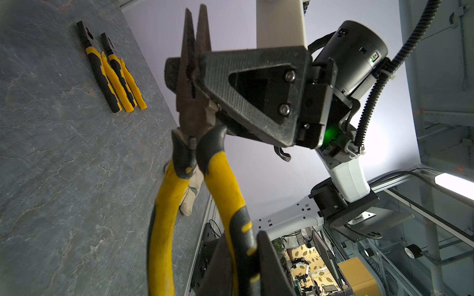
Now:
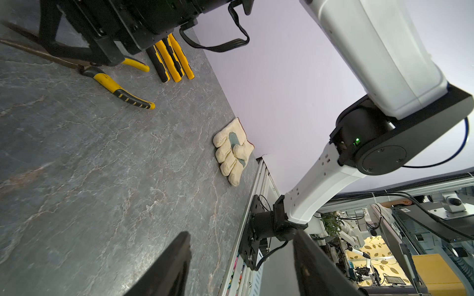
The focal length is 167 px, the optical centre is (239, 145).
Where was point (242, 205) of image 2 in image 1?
[194, 235]
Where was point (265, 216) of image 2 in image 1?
[216, 242]
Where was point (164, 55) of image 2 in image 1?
[117, 86]
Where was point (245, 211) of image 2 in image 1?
[197, 241]
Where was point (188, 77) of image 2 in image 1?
[140, 108]
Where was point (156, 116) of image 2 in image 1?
[105, 148]
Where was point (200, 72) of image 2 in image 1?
[152, 103]
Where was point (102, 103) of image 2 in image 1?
[42, 135]
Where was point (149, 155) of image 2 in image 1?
[96, 189]
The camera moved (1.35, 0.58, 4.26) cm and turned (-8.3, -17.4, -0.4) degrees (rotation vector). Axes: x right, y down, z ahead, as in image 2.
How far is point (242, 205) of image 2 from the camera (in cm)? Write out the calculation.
In image 1: (194, 235)
Lens distortion: small, but non-square pixels can throw off triangulation
Depth by eye ≈ 46.3 cm
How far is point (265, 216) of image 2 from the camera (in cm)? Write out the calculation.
In image 1: (216, 242)
Lens distortion: small, but non-square pixels can throw off triangulation
Depth by eye ≈ 44.0 cm
